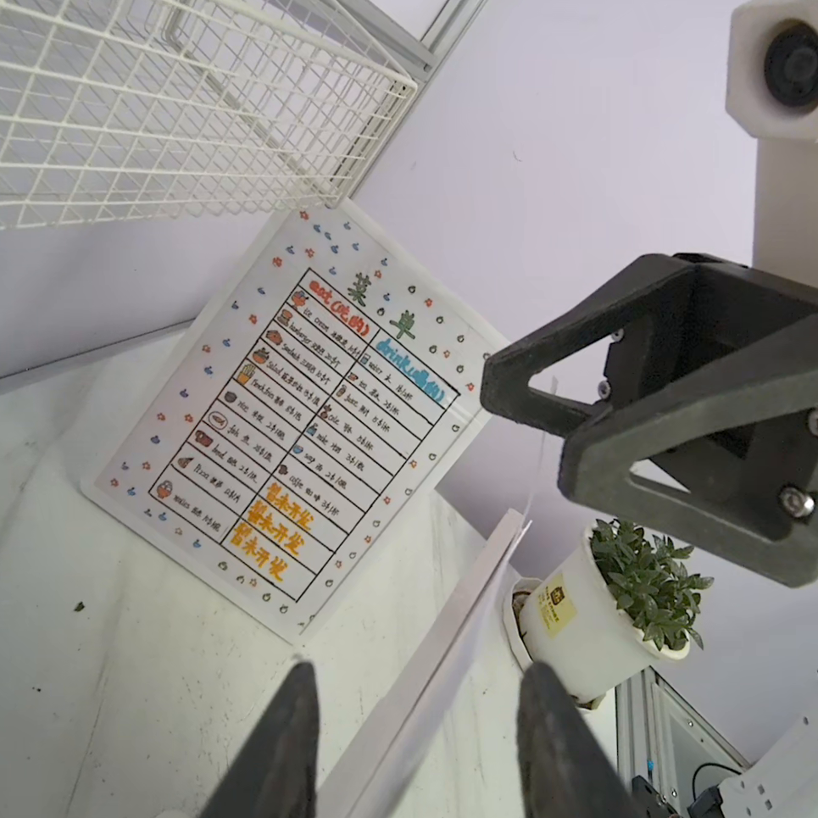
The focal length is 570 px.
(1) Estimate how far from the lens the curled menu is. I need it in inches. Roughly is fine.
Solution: 18 in
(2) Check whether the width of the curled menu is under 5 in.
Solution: No
